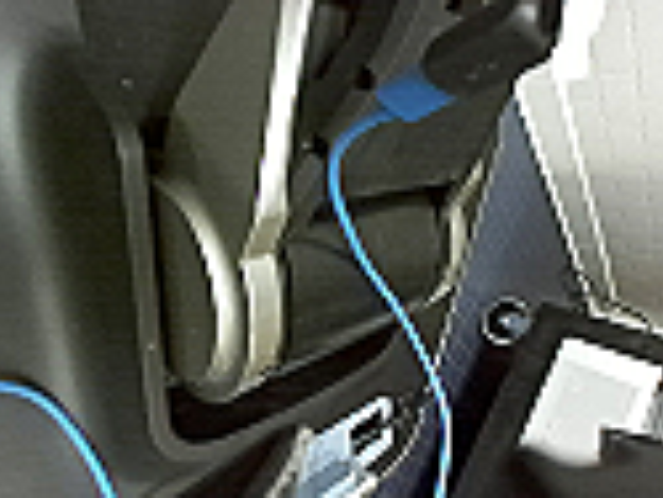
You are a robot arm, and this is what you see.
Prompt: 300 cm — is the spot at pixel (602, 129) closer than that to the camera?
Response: Yes.

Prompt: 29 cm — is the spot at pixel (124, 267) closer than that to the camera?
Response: Yes.

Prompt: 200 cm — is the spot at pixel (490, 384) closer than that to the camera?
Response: Yes.

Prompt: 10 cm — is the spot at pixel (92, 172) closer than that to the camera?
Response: No.

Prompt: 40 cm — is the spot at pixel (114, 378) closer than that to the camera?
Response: Yes.

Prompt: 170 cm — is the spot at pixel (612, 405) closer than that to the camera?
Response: Yes.

